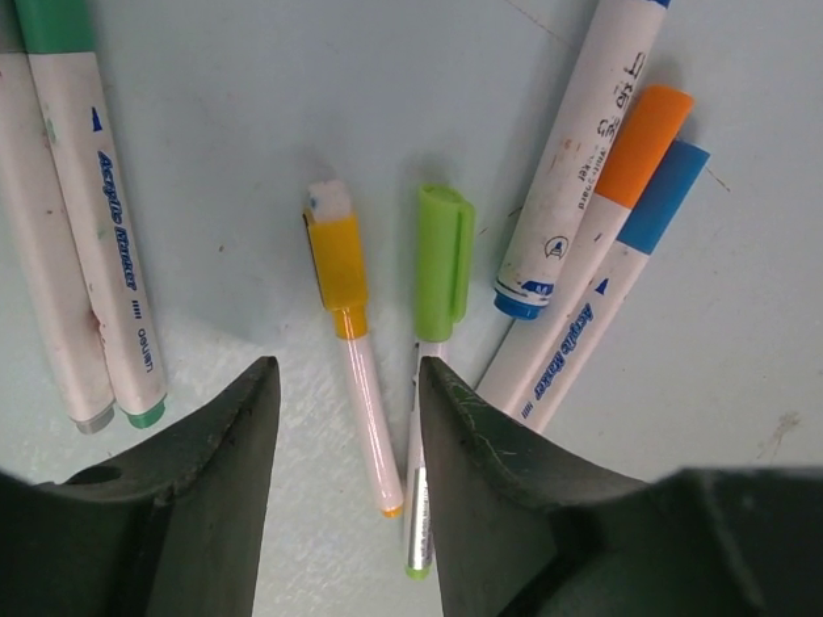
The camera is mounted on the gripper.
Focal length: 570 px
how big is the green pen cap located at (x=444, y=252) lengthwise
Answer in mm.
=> Approximately 42 mm.
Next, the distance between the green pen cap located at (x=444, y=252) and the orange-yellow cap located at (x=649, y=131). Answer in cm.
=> Approximately 6.0 cm.
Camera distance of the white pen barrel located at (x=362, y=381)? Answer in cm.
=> Approximately 16.6 cm.
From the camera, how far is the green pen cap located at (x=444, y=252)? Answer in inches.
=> Approximately 5.8 in.
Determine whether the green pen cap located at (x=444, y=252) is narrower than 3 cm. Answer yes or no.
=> Yes.
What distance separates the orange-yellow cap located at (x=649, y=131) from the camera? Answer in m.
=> Approximately 0.142 m.
